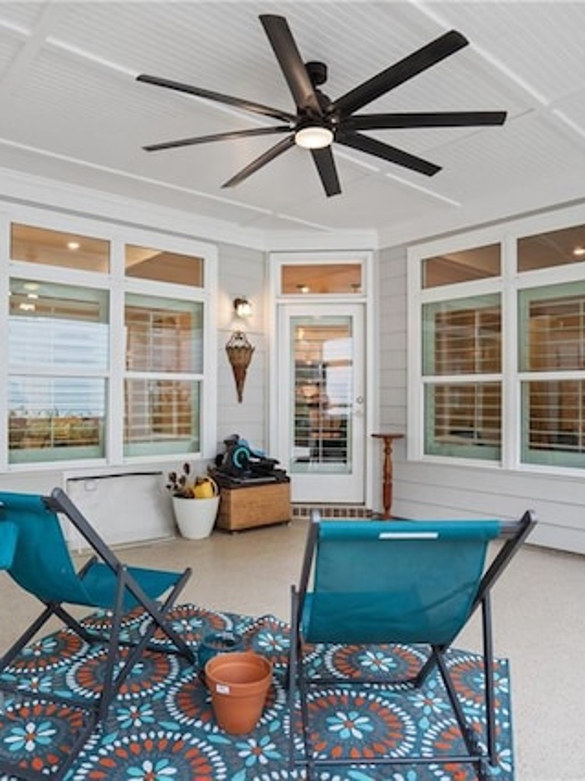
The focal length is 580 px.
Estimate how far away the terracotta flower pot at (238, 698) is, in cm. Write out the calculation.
Edge pixels: (239, 651), (239, 736)
Real size ≈ 29.7 cm
Size in the image = 736 − 651 = 85 px
Distance = focal length × real size ÷ size in the image = 580 × 29.7 ÷ 85 = 202.7 cm
